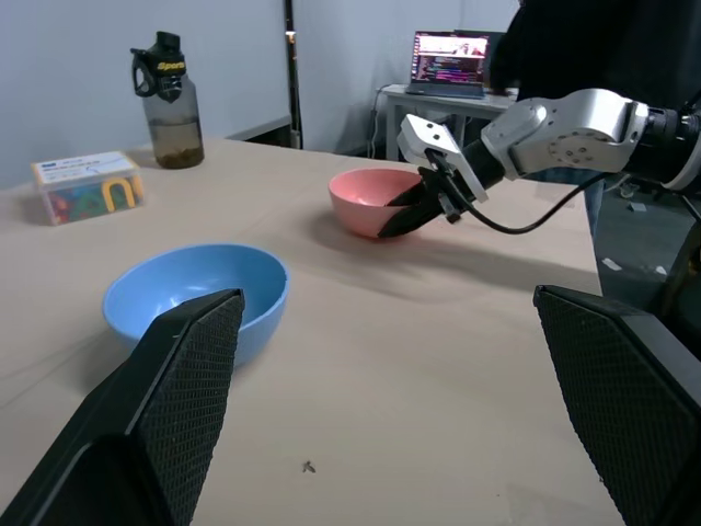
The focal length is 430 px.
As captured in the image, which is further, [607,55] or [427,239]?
[607,55]

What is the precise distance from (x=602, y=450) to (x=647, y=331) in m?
0.023

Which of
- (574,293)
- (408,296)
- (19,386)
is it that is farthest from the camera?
(408,296)

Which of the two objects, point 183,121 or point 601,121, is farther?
point 183,121

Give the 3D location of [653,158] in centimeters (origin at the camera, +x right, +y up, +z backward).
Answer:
(24.6, 8.9, -35.2)

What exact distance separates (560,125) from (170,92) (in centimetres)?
57.5

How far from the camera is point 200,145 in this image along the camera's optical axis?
76.1cm

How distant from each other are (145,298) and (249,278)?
0.276ft

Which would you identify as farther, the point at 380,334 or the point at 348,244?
the point at 348,244

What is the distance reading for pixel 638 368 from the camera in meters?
0.068

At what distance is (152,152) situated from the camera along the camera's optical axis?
2.694ft

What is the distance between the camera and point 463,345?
0.342 m

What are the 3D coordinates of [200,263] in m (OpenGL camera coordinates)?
(-0.132, 0.003, -0.385)

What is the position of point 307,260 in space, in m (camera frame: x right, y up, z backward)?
(-0.045, 0.007, -0.458)

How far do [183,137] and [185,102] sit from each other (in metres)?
0.056

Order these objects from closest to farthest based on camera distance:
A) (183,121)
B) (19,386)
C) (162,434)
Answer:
1. (162,434)
2. (19,386)
3. (183,121)

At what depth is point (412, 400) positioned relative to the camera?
0.294 m

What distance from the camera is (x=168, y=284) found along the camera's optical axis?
0.374 metres

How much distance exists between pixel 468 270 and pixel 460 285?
3.0 cm

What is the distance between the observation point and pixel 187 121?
0.714 m

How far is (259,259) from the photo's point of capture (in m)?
0.364

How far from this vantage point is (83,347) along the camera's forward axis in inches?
13.54

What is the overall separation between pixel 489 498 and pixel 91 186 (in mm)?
567
